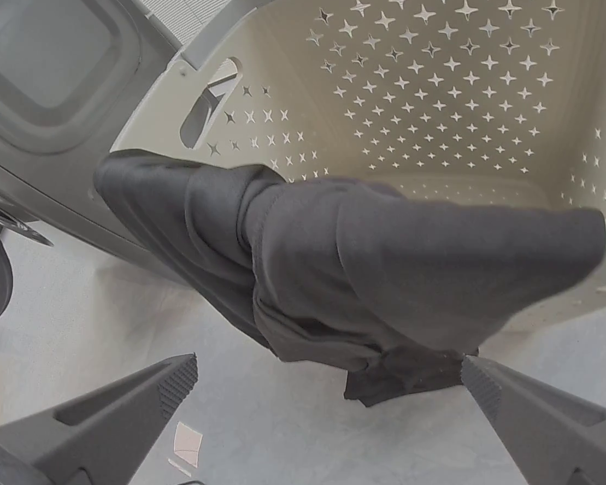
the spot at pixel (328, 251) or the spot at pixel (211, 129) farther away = spot at pixel (211, 129)
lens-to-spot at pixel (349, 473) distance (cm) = 32.7
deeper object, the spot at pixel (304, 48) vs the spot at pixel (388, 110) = spot at pixel (388, 110)
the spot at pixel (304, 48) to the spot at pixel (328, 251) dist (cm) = 28.4
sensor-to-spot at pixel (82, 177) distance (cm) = 33.3
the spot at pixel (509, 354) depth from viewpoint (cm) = 29.6
